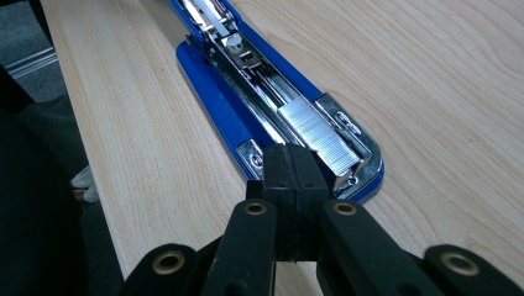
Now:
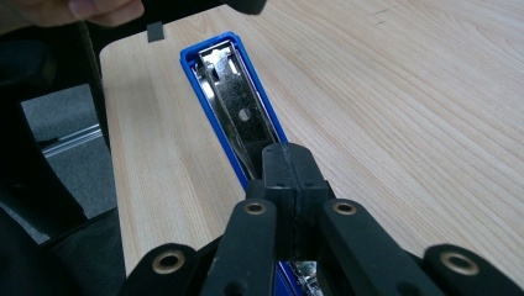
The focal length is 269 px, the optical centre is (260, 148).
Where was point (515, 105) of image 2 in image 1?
out of view
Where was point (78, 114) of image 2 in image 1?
[21, 39]
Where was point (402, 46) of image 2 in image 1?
out of view
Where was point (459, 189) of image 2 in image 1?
out of view
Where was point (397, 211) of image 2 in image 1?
[301, 12]
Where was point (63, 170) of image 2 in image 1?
hidden
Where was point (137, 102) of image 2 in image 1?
out of view
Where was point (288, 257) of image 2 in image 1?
on the gripper
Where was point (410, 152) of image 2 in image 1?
out of view
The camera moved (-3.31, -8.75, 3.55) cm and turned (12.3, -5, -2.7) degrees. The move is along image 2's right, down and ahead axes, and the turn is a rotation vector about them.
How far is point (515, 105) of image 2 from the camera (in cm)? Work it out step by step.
In image 1: out of view, so can't triangulate
Estimated depth: about 19.5 cm
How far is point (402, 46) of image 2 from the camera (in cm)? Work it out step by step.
In image 1: out of view, so can't triangulate
Estimated depth: about 25.7 cm
